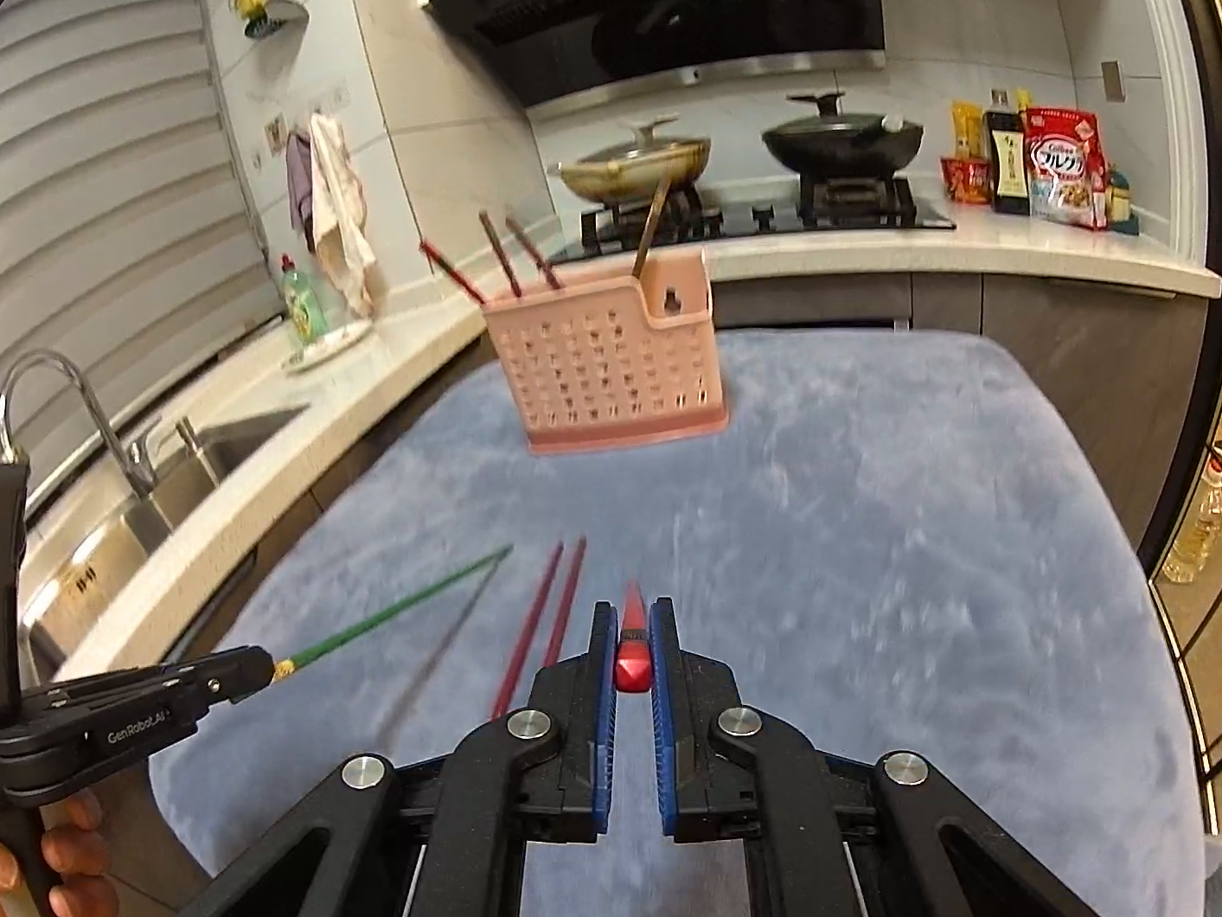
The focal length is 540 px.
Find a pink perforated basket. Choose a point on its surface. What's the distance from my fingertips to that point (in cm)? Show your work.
Where the fingertips would meet: at (639, 635), depth ≈ 12.9 cm
Pink perforated basket: at (611, 360), depth ≈ 42.6 cm
Ahead = object depth − fingertip depth = 42.6 − 12.9 = 29.7 cm
Right of the fingertips ≈ -2.1 cm
Down from the fingertips ≈ -13.9 cm
Distance = √(ahead² + right² + down²) = √(29.7² + (-2.1)² + (-13.9)²) = 32.9 cm
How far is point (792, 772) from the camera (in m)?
0.063
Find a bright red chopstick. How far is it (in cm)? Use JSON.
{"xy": [572, 583], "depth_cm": 34.8}
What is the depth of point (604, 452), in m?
0.471
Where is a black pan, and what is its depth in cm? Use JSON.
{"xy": [831, 145], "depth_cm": 74.2}
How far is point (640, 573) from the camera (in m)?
0.344
